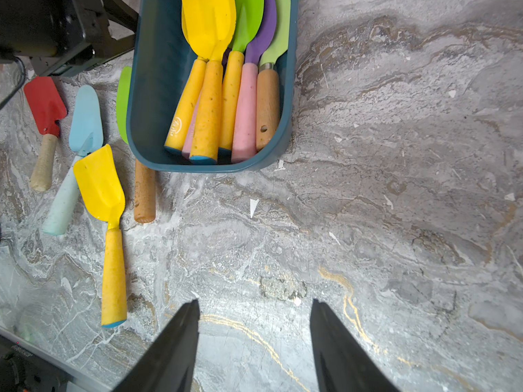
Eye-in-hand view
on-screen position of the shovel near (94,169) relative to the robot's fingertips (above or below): above
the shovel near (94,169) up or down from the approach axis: down
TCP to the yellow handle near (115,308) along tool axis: 107mm
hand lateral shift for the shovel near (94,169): left 213mm
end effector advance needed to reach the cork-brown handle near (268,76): 168mm
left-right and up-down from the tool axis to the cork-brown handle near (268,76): right 9mm, then up 75mm
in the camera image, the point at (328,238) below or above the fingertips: above
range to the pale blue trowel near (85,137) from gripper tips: 364mm
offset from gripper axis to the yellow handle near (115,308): left 158mm, then down 143mm
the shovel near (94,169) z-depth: 300mm
